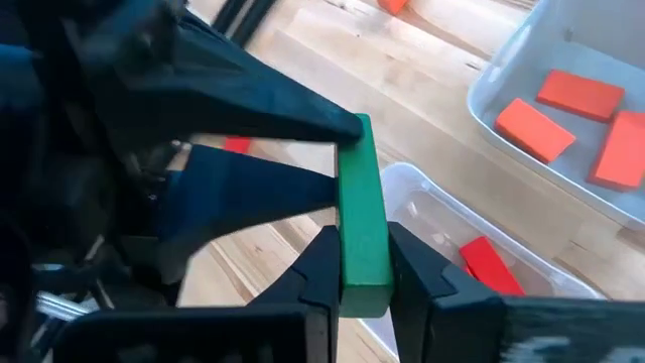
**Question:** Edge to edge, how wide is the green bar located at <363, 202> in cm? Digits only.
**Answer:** 1.4

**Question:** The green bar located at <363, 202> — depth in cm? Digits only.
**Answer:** 10.1

